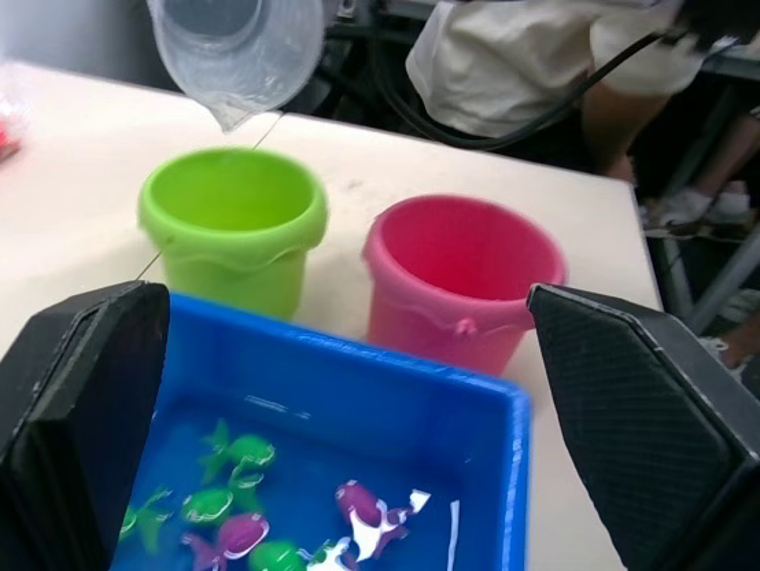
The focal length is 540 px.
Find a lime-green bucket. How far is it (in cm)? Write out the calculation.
Location: (213, 243)
Opposite edges: (140, 201), (314, 245)
Apparent size = sqrt((314 - 140)^2 + (245 - 201)^2) = 179 px
Actual size: about 11.1 cm
Depth = focal length * actual size / apparent size = 540 * 11.1 / 179 = 33.5 cm
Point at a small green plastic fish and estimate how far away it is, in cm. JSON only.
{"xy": [248, 452], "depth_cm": 28.8}
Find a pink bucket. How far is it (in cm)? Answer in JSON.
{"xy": [428, 291], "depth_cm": 28.8}
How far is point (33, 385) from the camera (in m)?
0.061
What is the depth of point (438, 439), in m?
0.272
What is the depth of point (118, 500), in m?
0.074
